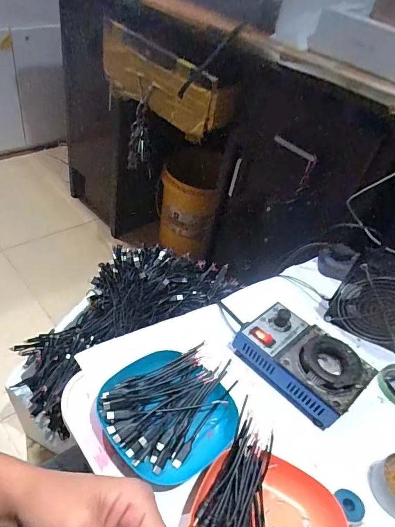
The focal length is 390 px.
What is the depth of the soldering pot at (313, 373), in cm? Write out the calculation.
Edge pixels: (255, 318), (353, 403)
True size ~ 16.7 cm
Apparent size = sqrt((353 - 255)**2 + (403 - 318)**2) = 130 px
Depth = focal length * true size / apparent size = 390 * 16.7 / 130 = 50.1 cm
